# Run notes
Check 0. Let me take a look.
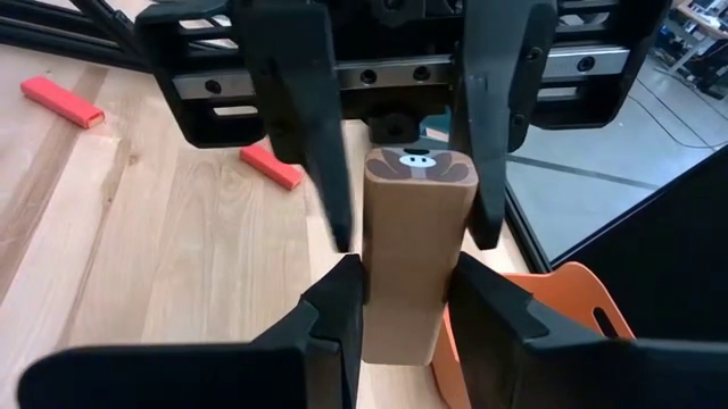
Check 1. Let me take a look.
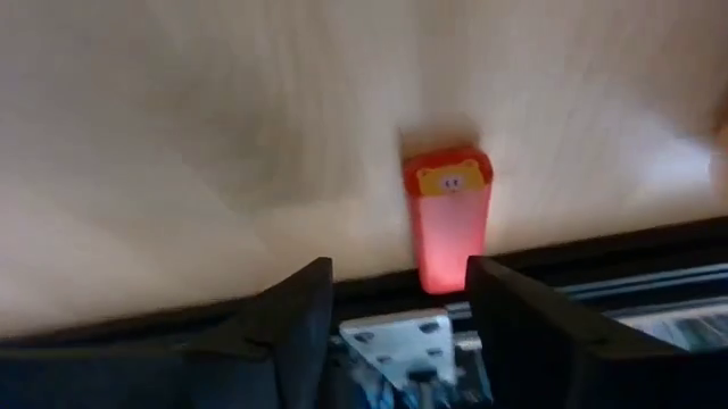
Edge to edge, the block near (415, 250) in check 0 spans 2.4 centimetres.
